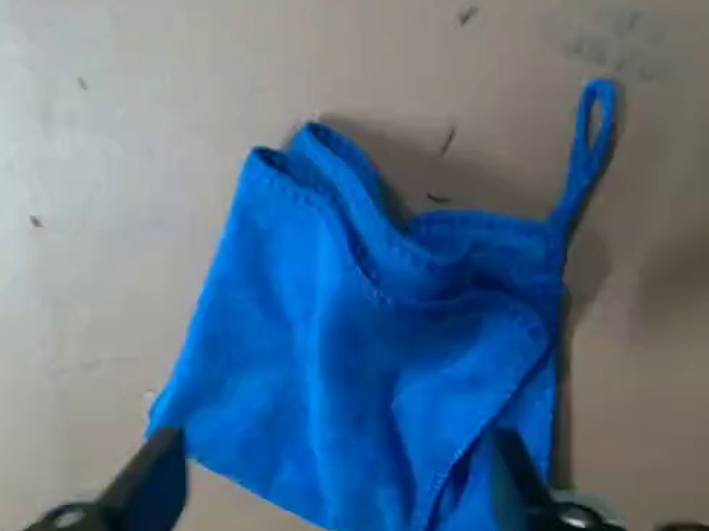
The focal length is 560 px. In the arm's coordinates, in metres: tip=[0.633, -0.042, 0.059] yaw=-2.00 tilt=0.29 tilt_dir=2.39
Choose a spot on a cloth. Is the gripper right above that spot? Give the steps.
Cloth: pixel (359, 346)
Where the gripper would land: (357, 360)
Offset right in the picture ≈ 0.001 m
Offset up in the picture ≈ 0.006 m
Picture right, in the arm's axes = (cos(yaw), sin(yaw)) = (cos(-2.00), sin(-2.00)) = (-0.416, -0.909)
Picture up, in the arm's axes = (-sin(yaw), cos(yaw)) = (0.909, -0.416)
Move = offset right · picture right + offset up · picture up = 0.001 · (-0.416, -0.909) + 0.006 · (0.909, -0.416) = (0.005, -0.003) m
Goal = tip + move = (0.633, -0.042) + (0.005, -0.003) = (0.638, -0.045) m
Distance to move = √(0.005² + (-0.003)²) = 0.006 m
Lined up (within 0.02 m)? 0.006 < 0.02, so yes
